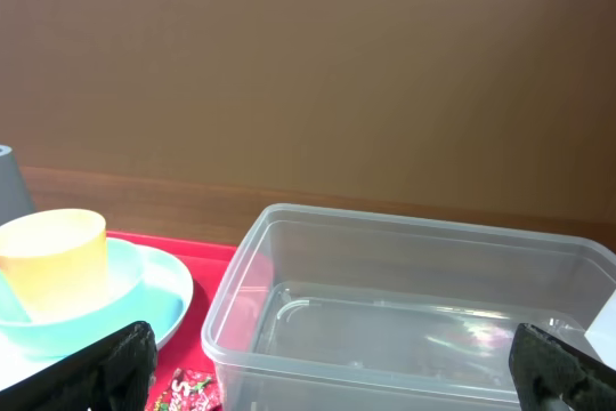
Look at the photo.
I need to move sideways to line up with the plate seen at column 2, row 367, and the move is 250 mm to the left.
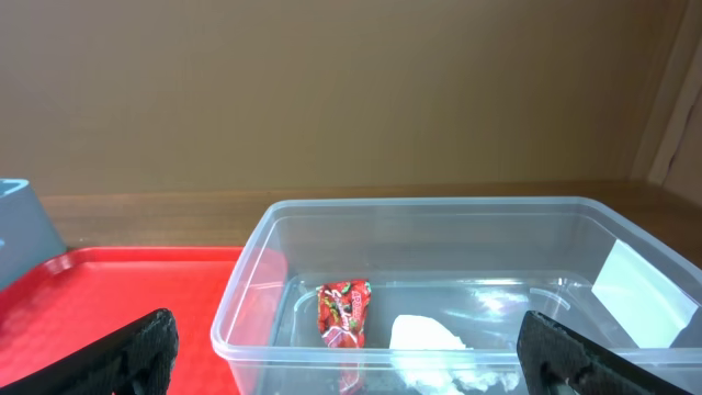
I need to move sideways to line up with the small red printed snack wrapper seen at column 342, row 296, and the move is 6 mm to the left.
